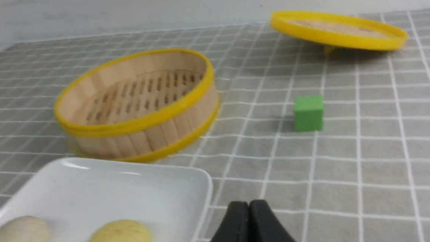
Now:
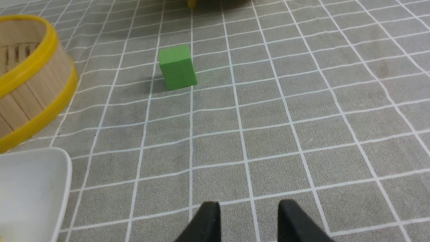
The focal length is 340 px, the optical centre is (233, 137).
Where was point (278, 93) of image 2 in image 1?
[403, 154]
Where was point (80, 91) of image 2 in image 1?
[219, 119]
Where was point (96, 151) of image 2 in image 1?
[228, 176]
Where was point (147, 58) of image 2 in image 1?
[279, 97]
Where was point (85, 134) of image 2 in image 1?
[220, 159]
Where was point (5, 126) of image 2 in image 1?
[164, 141]
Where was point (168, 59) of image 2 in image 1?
[303, 106]
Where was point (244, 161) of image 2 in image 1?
[359, 215]
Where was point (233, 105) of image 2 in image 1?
[355, 158]
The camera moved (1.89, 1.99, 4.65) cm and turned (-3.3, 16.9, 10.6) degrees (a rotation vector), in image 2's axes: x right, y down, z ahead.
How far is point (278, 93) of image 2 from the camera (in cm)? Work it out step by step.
Match in image 1: (403, 154)
Lens distortion: small
Without the rotation = (403, 154) rotated by (3.3, -16.9, -10.6) degrees = (290, 114)
Parallax in y = 114 - 93 = 21 px
Pixels from centre = 114 - 137 = -23 px
Depth = (focal length × move down - pixels from centre × move ahead) / parallax = (340 × 1.99 - (-23) × 4.65) / 21 = (676.6 - (-106.95)) / 21 = 783.55 / 21 = 37.3 cm
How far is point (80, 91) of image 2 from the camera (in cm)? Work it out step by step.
Match in image 1: (219, 119)
Lens distortion: small
Without the rotation = (219, 119) rotated by (3.3, -16.9, -10.6) degrees = (109, 110)
Parallax in x = 109 - 80 = 29 px
Pixels from centre = 109 - 233 = -124 px
Depth = (focal length × move right - pixels from centre × move ahead) / parallax = (340 × 1.89 - (-124) × 4.65) / 29 = (642.6 - (-576.6)) / 29 = 1219.2 / 29 = 42.0 cm
